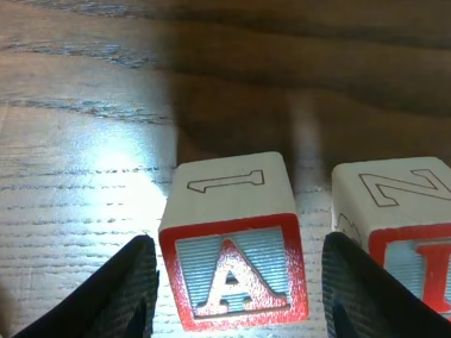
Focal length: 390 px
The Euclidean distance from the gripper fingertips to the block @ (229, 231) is 21 millimeters.
